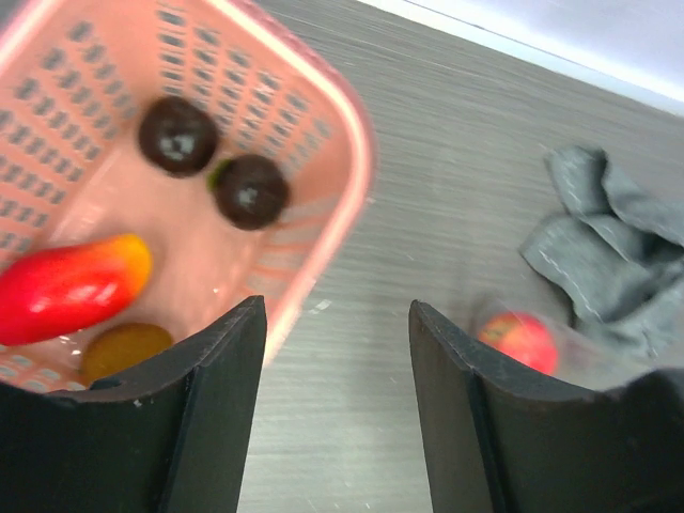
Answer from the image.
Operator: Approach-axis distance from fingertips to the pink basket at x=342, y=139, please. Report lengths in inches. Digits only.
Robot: 5.6
